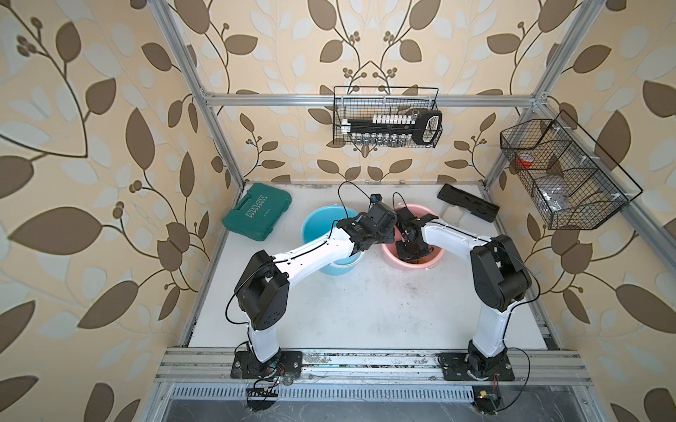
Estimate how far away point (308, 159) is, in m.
1.158
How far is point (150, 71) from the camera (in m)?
0.721
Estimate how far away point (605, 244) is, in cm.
70.9
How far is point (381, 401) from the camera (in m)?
0.700
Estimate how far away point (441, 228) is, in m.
0.652
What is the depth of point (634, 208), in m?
0.599
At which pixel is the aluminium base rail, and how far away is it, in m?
(179, 365), 0.766 m
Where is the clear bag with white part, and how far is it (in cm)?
(452, 214), 107.4 cm
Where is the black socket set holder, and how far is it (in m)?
(421, 127), 0.846 m
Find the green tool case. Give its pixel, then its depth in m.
(256, 213), 1.044 m
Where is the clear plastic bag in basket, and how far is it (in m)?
(556, 197), 0.736 m
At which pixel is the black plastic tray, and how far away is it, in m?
(487, 211), 1.093 m
